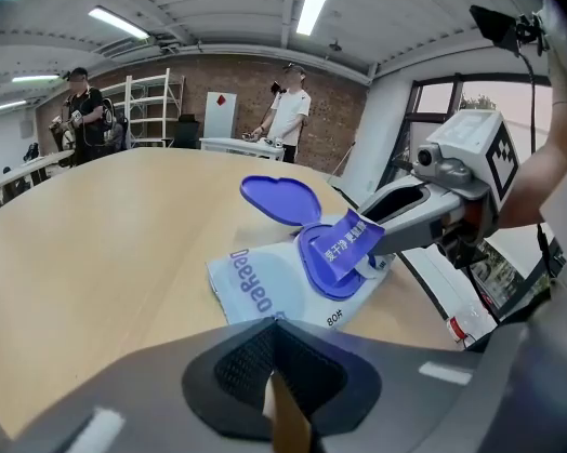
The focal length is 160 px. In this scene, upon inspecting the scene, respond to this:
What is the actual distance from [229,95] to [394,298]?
11.515 feet

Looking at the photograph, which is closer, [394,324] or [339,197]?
[394,324]

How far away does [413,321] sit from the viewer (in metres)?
0.149

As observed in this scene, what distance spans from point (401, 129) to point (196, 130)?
3811 mm

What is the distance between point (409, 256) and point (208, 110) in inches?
154.62

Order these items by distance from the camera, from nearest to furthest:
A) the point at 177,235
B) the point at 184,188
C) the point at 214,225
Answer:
the point at 177,235 < the point at 214,225 < the point at 184,188

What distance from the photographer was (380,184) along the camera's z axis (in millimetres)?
2905

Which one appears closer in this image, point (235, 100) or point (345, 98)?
point (235, 100)

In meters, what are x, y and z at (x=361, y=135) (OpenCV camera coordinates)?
(1.718, -2.002, 3.199)

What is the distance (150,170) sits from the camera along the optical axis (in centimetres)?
40.6

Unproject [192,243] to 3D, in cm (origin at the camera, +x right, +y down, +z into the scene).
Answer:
(-11.5, 2.1, 18.6)

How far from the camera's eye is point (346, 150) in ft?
12.035

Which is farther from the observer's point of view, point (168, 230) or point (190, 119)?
point (190, 119)

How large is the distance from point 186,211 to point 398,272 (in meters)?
0.359

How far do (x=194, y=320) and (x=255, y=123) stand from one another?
3940 mm

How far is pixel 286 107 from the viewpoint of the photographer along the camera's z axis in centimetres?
178.0

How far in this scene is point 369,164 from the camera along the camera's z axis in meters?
2.865

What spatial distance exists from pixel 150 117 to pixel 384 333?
500.4 centimetres

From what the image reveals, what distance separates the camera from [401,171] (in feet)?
8.382

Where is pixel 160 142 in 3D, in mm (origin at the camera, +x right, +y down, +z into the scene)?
(-2928, -2128, 3150)

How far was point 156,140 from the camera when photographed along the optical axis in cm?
262.7

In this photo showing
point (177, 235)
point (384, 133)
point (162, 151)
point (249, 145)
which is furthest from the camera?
point (384, 133)

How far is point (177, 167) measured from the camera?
1.536ft
